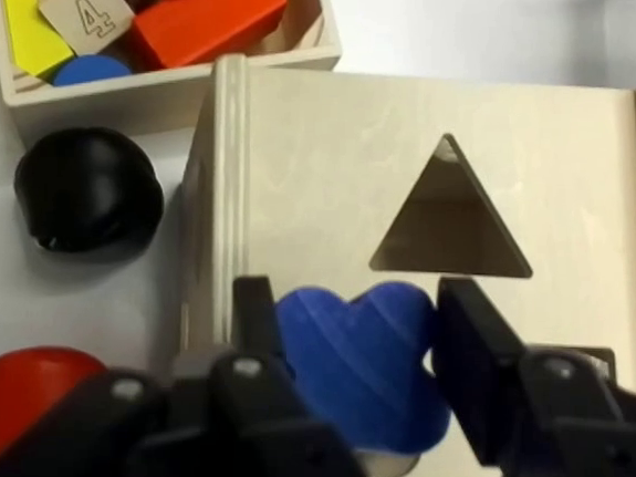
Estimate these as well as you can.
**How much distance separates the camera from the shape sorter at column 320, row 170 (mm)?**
The camera is separated from the shape sorter at column 320, row 170 by 234 millimeters.

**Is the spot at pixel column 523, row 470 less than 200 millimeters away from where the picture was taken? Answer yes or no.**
Yes

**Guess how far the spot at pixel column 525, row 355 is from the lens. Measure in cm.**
The camera is separated from the spot at pixel column 525, row 355 by 13.6 centimeters.

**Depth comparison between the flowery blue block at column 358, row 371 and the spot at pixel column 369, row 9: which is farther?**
Of the flowery blue block at column 358, row 371 and the spot at pixel column 369, row 9, the more remote from the camera is the spot at pixel column 369, row 9.

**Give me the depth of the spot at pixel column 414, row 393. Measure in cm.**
The distance from the camera to the spot at pixel column 414, row 393 is 17.0 centimeters.

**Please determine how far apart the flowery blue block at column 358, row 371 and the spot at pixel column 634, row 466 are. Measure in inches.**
The distance from the flowery blue block at column 358, row 371 to the spot at pixel column 634, row 466 is 2.9 inches.

